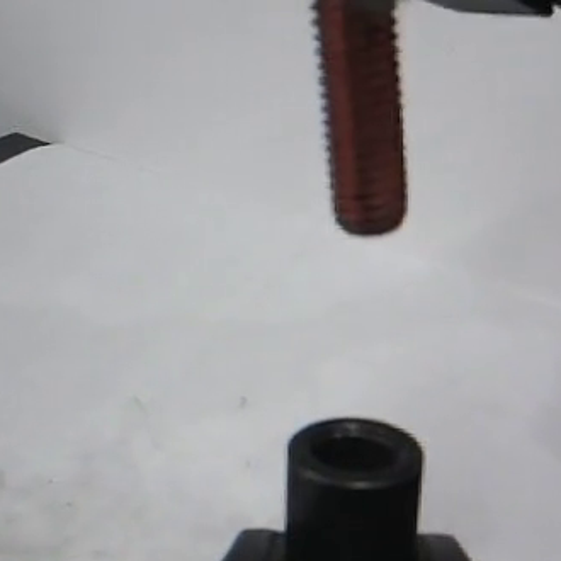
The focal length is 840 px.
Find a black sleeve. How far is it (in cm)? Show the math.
Location: (354, 551)
Opposite edges: (285, 554), (417, 560)
Span in pixels = √((417 - 285)² + (560 - 554)²) = 132 px
Actual span ≈ 1.8 cm
Depth = focal length · actual span / span in pixels = 840 · 1.8 / 132 = 11.5 cm
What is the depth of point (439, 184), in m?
0.724
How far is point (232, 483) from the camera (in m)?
0.463
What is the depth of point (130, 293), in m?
0.622
